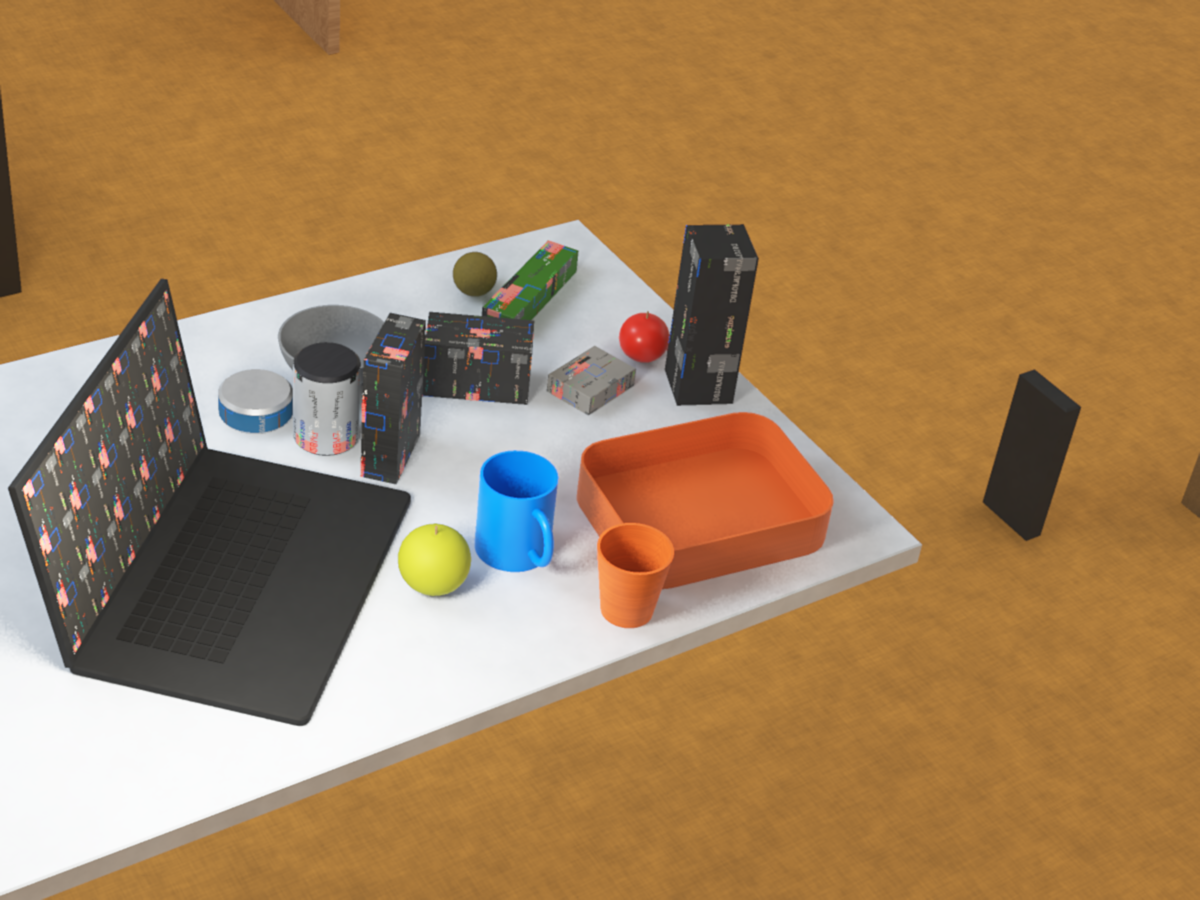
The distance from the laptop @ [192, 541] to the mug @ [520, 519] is 1 ft.
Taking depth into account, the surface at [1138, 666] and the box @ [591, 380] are 5 ft apart.
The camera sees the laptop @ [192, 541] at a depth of 7 ft.
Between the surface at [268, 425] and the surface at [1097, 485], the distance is 7 ft.
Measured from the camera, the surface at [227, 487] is 7 ft away.
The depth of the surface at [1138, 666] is 11 ft.
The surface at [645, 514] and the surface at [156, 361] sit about 2 ft from each other.
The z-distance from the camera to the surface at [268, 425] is 7 ft.
